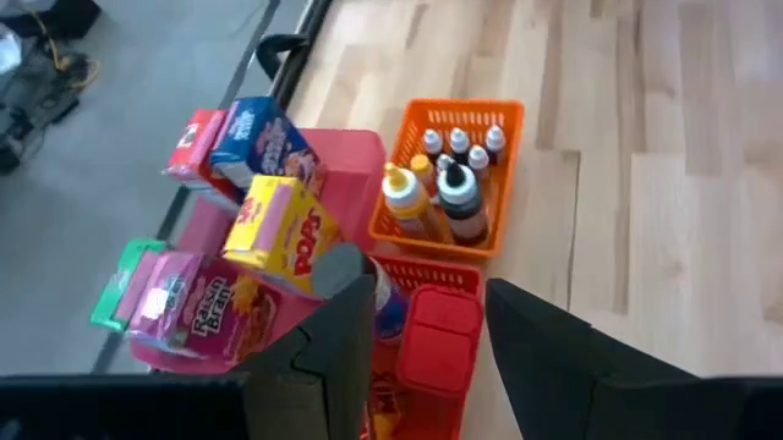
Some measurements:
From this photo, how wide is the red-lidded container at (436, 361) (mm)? 47 millimeters
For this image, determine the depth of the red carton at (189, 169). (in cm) 34.4 centimeters
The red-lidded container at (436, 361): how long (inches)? 2.6 inches
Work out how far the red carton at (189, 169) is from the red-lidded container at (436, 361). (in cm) 26.3 centimeters
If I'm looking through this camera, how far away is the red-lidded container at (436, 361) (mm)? 251 millimeters
